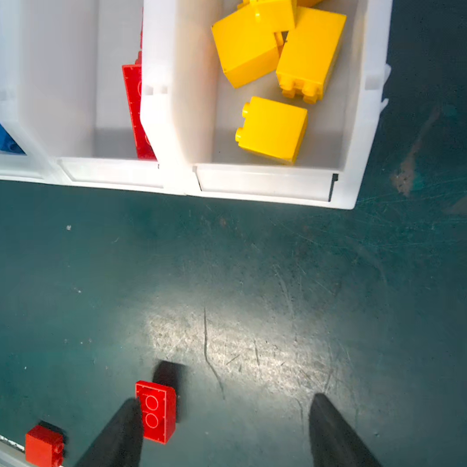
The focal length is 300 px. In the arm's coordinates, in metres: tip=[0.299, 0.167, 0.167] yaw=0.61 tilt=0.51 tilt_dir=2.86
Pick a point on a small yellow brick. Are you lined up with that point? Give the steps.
Small yellow brick: at (248, 45)
Going straight down, the gripper lands at: (278, 298)
Error right in the picture: about -0.017 m
Error up in the picture: about 0.167 m
Picture right, in the arm's axes = (cos(yaw), sin(yaw)) = (cos(0.61), sin(0.61)) = (0.820, 0.573)
Picture up, in the arm's axes = (-sin(yaw), cos(yaw)) = (-0.573, 0.820)
Move = error right * picture right + error up * picture up = -0.017 * (0.820, 0.573) + 0.167 * (-0.573, 0.820) = (-0.110, 0.127) m
New position = tip + move = (0.299, 0.167) + (-0.110, 0.127) = (0.189, 0.294) m
Distance to move = sqrt((-0.110)^2 + 0.127^2) = 0.168 m
Lined up (within 0.02 m)? 0.168 >= 0.02, so no
